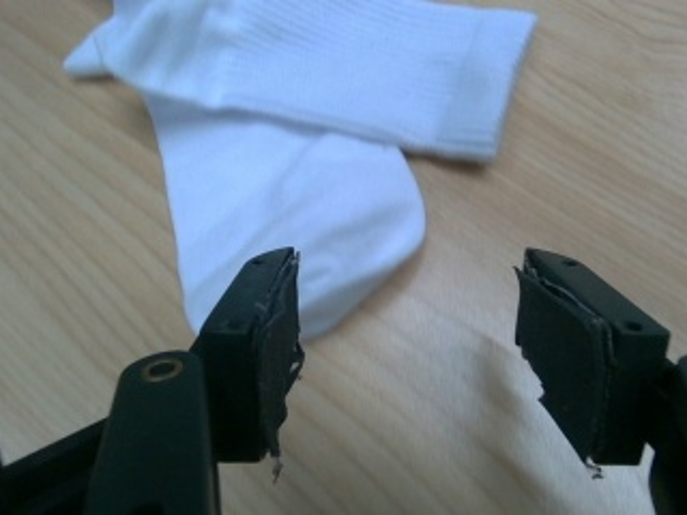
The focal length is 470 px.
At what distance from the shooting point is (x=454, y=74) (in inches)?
6.69

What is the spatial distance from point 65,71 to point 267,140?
0.11m

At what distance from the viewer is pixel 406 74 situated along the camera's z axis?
0.18 metres

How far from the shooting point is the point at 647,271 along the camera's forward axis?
0.13 meters

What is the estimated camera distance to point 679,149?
0.15 m

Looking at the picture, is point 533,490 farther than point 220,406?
Yes

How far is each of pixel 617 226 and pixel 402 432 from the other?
0.09 meters

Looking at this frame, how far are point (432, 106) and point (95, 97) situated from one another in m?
0.14

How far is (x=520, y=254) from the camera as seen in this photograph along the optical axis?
143 mm

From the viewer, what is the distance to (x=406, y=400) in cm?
13.1

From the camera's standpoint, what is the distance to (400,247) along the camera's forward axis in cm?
14.3

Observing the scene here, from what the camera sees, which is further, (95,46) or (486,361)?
(95,46)

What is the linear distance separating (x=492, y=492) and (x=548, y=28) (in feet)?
0.55

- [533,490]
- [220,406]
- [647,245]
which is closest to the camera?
[220,406]

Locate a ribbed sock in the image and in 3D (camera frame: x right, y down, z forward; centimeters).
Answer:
[363, 61], at (0.8, -7.6, 17.9)

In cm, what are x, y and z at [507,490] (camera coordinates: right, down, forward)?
(4.2, 6.0, 11.8)

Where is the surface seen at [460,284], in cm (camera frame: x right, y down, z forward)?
(3.6, 0.8, 14.2)

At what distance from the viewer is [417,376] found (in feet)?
0.44
